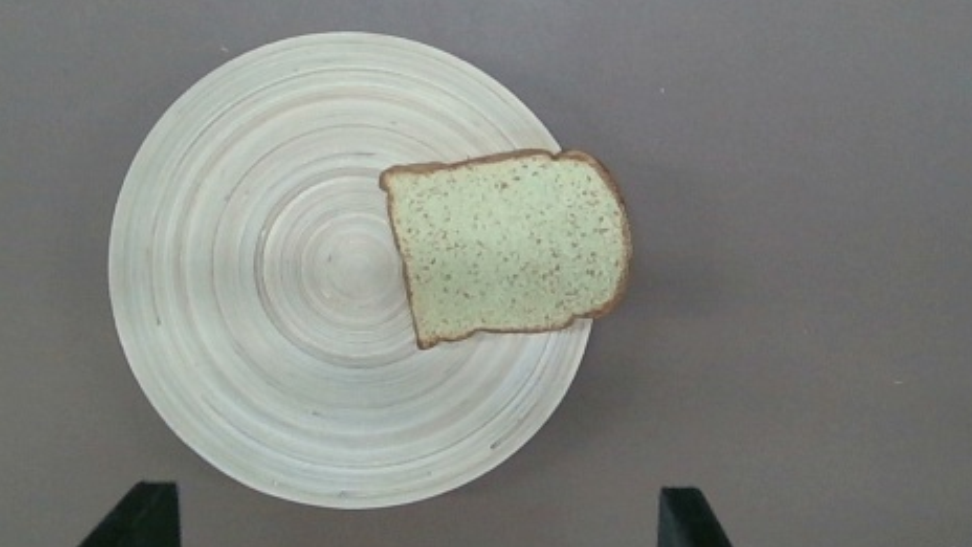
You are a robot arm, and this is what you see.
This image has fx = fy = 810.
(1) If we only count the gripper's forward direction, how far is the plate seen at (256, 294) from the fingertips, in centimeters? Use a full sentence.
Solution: Depth-wise, along the approach, the plate seen at (256, 294) lies in front of the fingers by 35.7 centimeters.
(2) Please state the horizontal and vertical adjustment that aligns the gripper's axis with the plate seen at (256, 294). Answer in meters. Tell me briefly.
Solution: Shift 0.130 meters left and 0.033 meters down.
